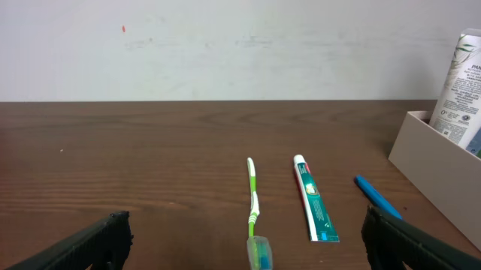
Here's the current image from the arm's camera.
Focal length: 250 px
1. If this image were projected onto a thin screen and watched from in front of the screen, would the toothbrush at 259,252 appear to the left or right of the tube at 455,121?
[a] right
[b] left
[b] left
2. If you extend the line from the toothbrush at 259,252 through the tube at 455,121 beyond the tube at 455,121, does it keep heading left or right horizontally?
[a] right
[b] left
[a] right
